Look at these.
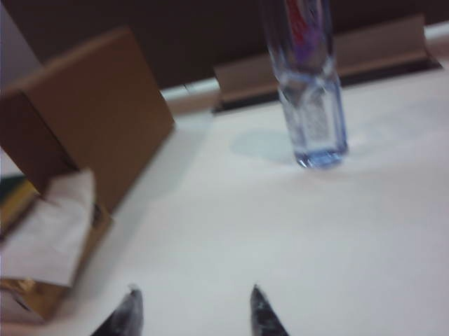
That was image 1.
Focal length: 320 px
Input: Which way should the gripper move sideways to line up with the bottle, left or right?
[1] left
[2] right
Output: [2] right
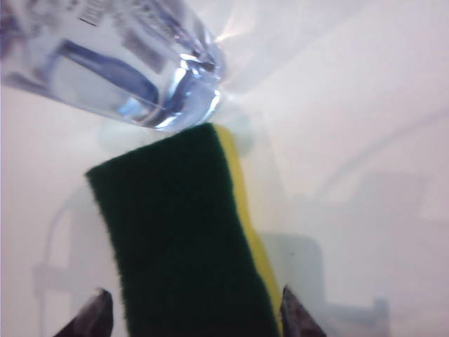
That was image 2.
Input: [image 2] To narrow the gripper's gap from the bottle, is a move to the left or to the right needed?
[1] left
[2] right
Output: [1] left
